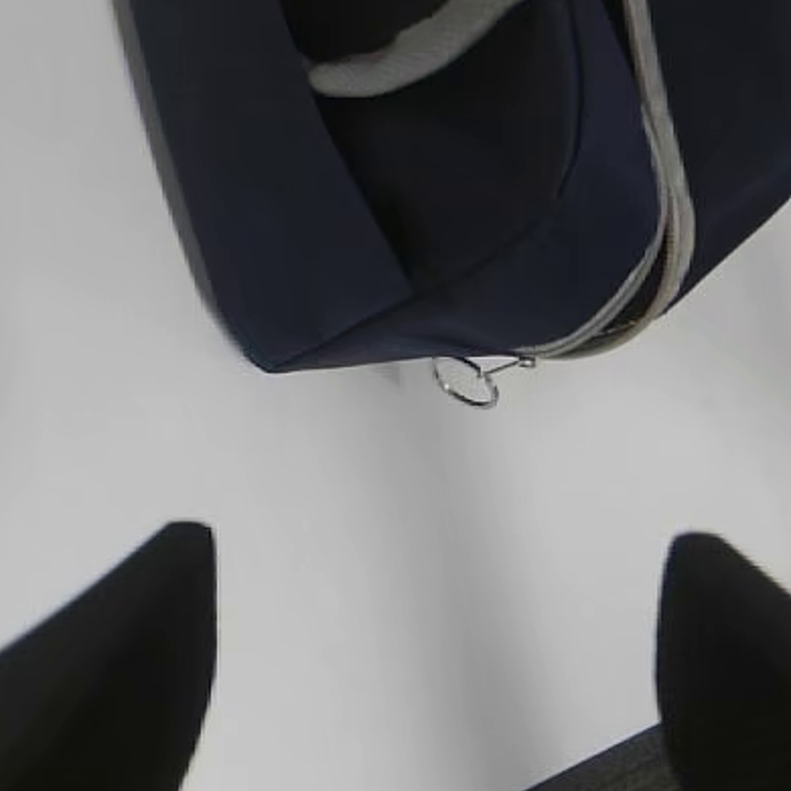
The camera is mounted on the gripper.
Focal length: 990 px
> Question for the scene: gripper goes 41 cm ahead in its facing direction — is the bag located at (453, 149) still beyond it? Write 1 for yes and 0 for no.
0
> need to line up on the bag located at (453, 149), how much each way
0.2 cm to the right, 3.4 cm up.
